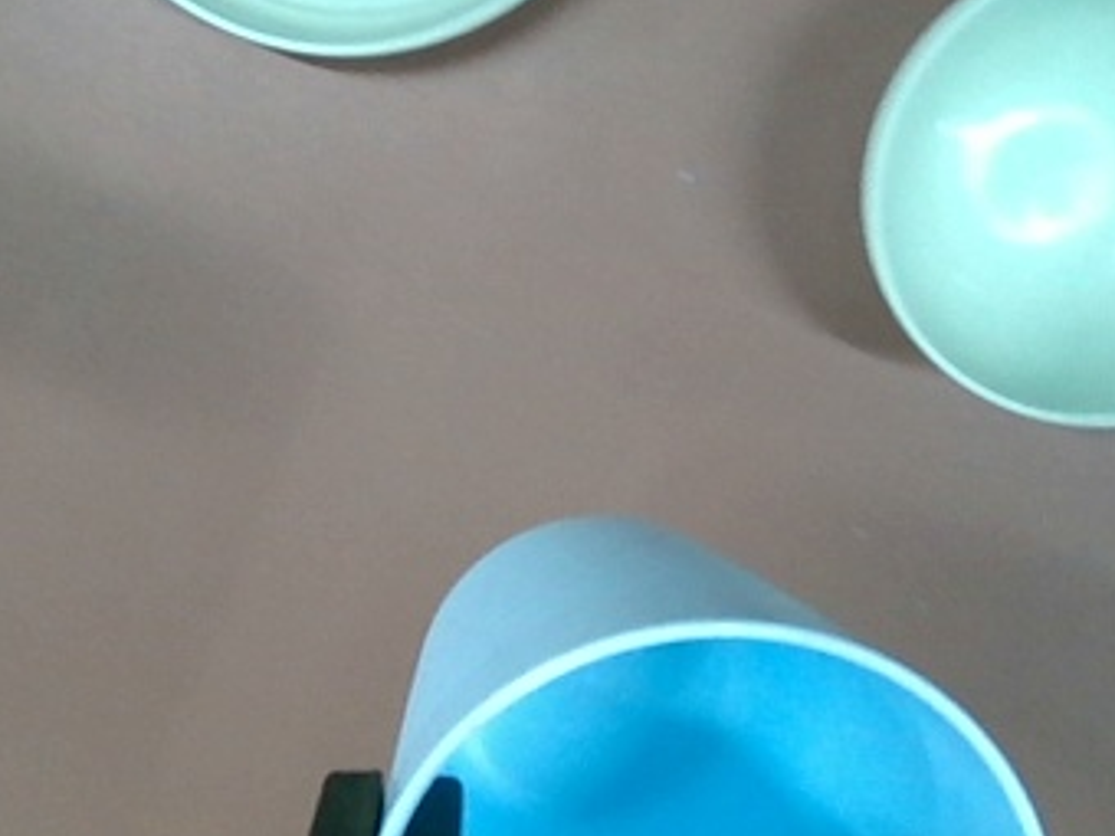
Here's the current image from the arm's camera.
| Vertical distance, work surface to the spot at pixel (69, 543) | 0 mm |
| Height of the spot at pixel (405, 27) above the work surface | 16 mm |
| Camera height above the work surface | 433 mm |
